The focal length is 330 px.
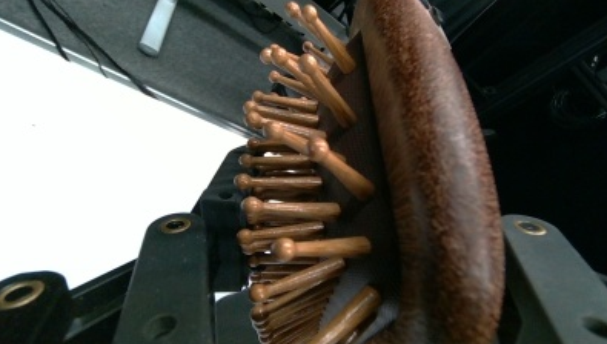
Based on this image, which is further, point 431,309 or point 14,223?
point 14,223

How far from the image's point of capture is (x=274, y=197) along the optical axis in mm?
89

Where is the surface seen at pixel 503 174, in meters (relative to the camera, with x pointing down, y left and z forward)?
(0.009, -0.760, 1.246)

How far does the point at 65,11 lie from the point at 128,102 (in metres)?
1.069

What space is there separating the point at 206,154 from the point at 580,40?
1240 millimetres

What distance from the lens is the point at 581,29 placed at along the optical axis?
1052 millimetres

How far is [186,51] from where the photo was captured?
1.389 m

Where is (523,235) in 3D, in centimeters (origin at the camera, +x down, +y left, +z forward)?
(1.4, -5.0, 7.4)

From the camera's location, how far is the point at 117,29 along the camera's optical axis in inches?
47.70

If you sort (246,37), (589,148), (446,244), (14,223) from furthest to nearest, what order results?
(246,37)
(589,148)
(14,223)
(446,244)

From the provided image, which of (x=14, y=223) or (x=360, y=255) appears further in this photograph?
(x=14, y=223)

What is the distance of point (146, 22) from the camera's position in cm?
132.3

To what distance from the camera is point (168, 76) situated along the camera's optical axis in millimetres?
1268

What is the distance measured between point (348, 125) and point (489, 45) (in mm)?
1425

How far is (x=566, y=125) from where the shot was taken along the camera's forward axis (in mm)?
1105

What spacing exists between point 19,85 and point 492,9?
1.386 metres

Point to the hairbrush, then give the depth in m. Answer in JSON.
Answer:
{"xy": [432, 178], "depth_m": 0.054}

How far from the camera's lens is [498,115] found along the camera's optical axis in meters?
1.237
